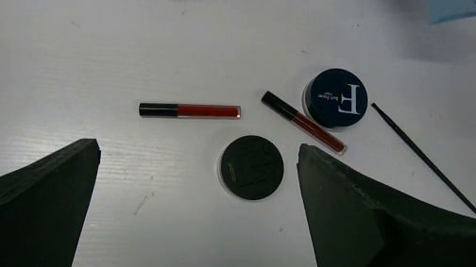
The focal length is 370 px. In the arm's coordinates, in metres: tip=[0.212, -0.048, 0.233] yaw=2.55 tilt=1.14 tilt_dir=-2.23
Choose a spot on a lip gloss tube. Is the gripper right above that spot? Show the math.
Lip gloss tube: at (270, 100)
Where the gripper would land: (173, 183)
Error right in the image ≈ 0.098 m
Error up in the image ≈ 0.087 m
Image right, in the arm's axes = (cos(yaw), sin(yaw)) = (cos(2.55), sin(2.55)) = (-0.830, 0.558)
Image up, in the arm's axes = (-sin(yaw), cos(yaw)) = (-0.558, -0.830)
Move = error right · image right + error up · image up = 0.098 · (-0.830, 0.558) + 0.087 · (-0.558, -0.830) = (-0.130, -0.018) m
Target = tip + move = (0.212, -0.048) + (-0.130, -0.018) = (0.082, -0.066) m
Distance to move = √((-0.130)² + (-0.018)²) = 0.131 m
Lined up (within 0.02 m)? 0.131 ≥ 0.02, so no
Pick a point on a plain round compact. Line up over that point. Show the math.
Plain round compact: at (251, 164)
Where the gripper would land: (173, 183)
Error right in the image ≈ 0.073 m
Error up in the image ≈ 0.017 m
Image right, in the arm's axes = (cos(yaw), sin(yaw)) = (cos(2.55), sin(2.55)) = (-0.830, 0.558)
Image up, in the arm's axes = (-sin(yaw), cos(yaw)) = (-0.558, -0.830)
Move = error right · image right + error up · image up = 0.073 · (-0.830, 0.558) + 0.017 · (-0.558, -0.830) = (-0.070, 0.027) m
Target = tip + move = (0.212, -0.048) + (-0.070, 0.027) = (0.142, -0.021) m
Distance to move = √((-0.070)² + 0.027²) = 0.075 m
Lined up before moving (within 0.02 m)? 0.075 ≥ 0.02, so no
